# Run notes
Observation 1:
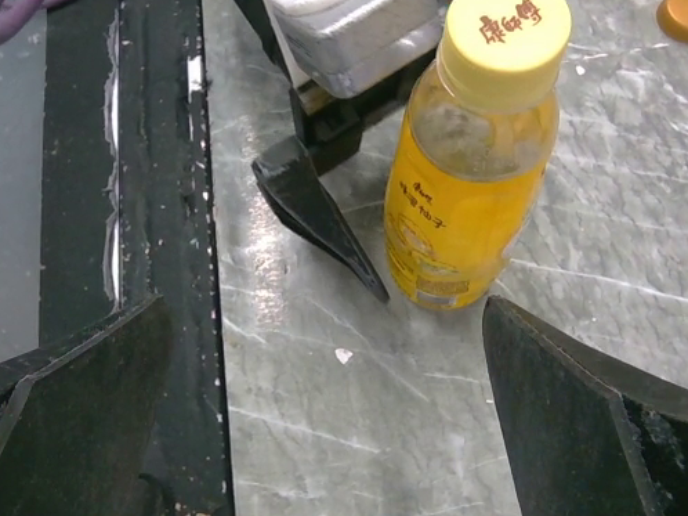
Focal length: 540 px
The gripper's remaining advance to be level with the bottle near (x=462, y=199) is 45 millimetres.
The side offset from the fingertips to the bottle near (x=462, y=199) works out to 44 millimetres right.
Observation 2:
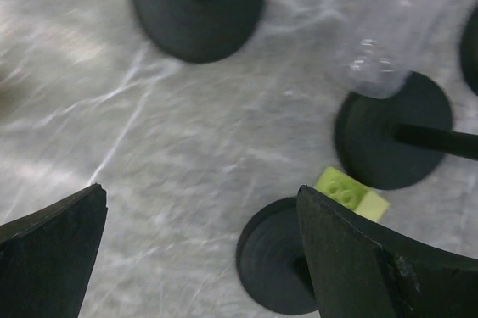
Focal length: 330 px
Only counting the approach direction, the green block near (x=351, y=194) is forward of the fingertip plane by 70 millimetres.
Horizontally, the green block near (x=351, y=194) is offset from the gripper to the right.
